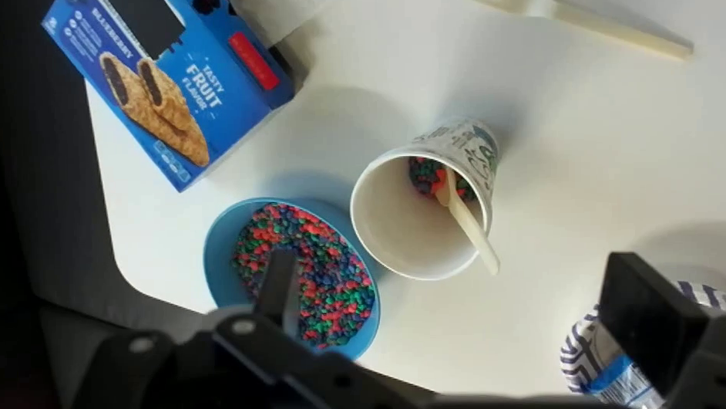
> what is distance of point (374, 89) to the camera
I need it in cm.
46.2 centimetres
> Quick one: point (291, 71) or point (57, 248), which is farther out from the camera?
point (57, 248)
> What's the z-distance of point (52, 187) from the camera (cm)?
105.0 centimetres
